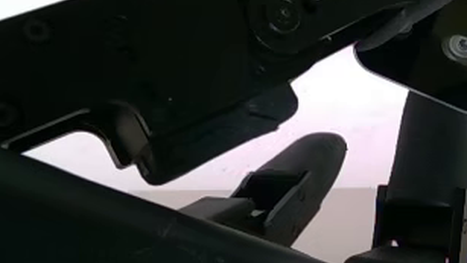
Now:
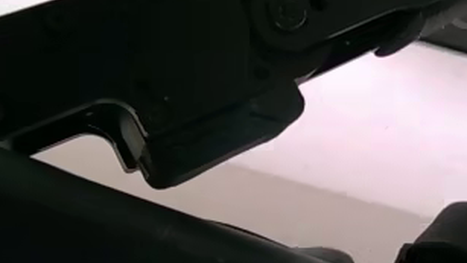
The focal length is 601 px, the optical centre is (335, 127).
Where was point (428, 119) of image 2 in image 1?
[345, 74]
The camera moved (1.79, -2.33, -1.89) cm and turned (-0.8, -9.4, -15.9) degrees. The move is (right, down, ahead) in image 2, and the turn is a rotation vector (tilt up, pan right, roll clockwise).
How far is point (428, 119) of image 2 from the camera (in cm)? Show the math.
Same point in image 1: (345, 74)
Lens distortion: small
Corrected for the turn = (345, 74) rotated by (0.8, 9.4, 15.9) degrees = (459, 83)
Disparity in y = 83 − 119 = -36 px
Pixels from centre = 83 − 127 = -44 px
Depth = (focal length × move down − pixels from centre × move ahead) / disparity = (601 × (-2.33) − (-44) × (-1.89)) / (-36) = (-1400.33 − 83.16) / (-36) = -1483.49 / (-36) = 41.2 cm
